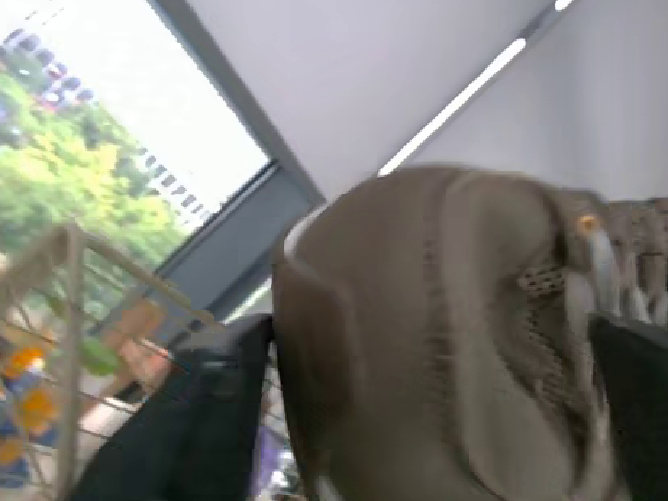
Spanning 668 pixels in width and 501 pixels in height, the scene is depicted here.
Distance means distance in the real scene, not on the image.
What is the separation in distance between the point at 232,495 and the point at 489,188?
0.07 m

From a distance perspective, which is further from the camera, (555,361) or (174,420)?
(555,361)

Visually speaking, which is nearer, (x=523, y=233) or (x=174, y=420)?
(x=174, y=420)

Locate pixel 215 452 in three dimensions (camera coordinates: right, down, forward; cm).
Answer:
(-1.5, 2.6, 7.3)

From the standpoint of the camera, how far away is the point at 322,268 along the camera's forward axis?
0.309 feet

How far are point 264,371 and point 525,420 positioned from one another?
0.04m

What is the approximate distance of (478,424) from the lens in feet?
0.28

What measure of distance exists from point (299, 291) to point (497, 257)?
36 millimetres

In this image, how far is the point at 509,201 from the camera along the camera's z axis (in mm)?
106

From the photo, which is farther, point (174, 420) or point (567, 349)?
point (567, 349)

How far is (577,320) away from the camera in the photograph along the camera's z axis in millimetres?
104

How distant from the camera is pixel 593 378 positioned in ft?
0.32

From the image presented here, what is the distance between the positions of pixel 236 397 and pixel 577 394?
0.196 ft

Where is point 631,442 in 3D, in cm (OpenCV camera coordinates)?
(4.5, 2.9, 8.1)

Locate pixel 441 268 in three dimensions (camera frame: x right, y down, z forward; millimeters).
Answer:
(17, 3, 92)

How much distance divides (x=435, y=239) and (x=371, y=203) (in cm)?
1.3

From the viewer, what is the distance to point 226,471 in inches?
3.00

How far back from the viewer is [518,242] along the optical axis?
105 mm

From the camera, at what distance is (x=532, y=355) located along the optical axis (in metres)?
0.10

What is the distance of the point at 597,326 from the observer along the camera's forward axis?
89mm

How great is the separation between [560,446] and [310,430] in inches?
1.67
